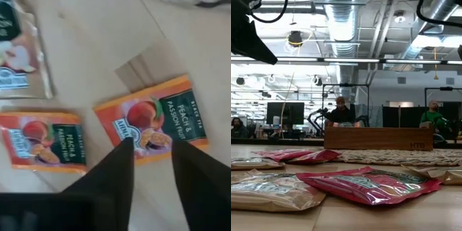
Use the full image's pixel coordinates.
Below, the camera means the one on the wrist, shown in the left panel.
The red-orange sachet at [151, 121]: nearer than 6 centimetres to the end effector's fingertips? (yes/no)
No.
